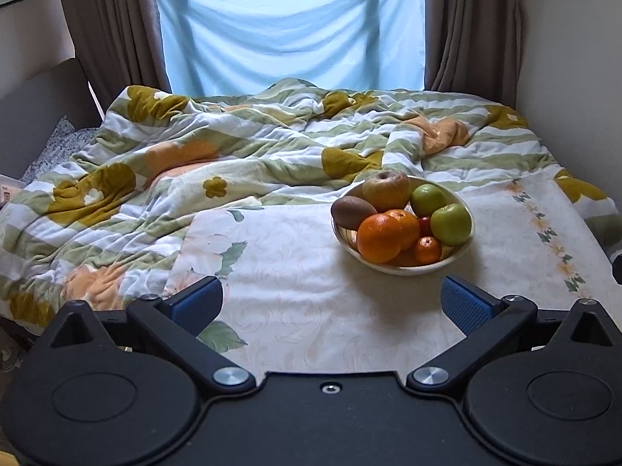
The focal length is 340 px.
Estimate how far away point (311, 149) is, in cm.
93.3
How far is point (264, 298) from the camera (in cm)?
39.3
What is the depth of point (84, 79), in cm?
126.2
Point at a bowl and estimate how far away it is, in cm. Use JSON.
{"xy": [398, 270], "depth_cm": 37.8}
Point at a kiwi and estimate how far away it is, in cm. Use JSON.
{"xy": [350, 210], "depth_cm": 41.9}
